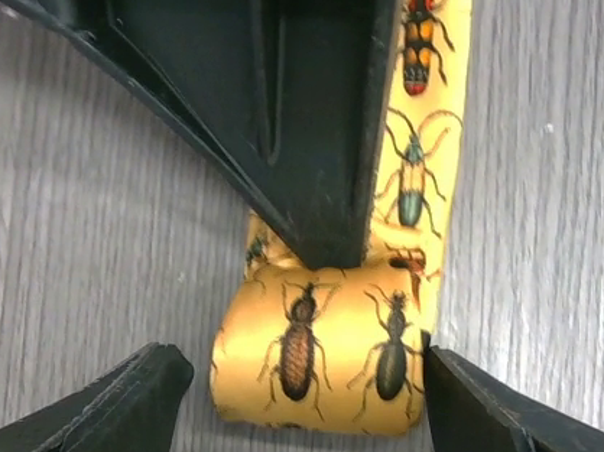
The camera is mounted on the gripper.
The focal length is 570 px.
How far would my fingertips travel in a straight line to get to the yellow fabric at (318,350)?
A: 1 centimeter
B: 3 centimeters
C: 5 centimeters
B
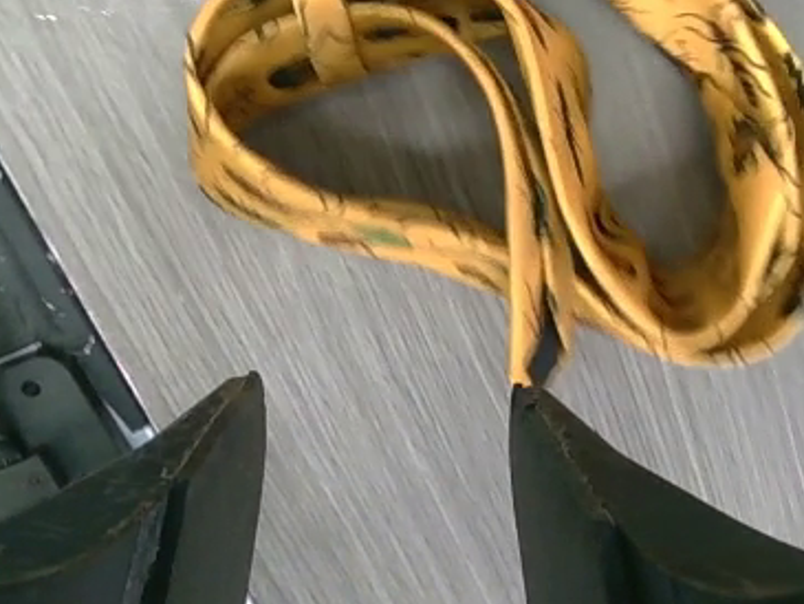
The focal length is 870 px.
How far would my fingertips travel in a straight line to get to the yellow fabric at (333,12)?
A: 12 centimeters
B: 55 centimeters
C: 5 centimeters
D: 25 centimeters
A
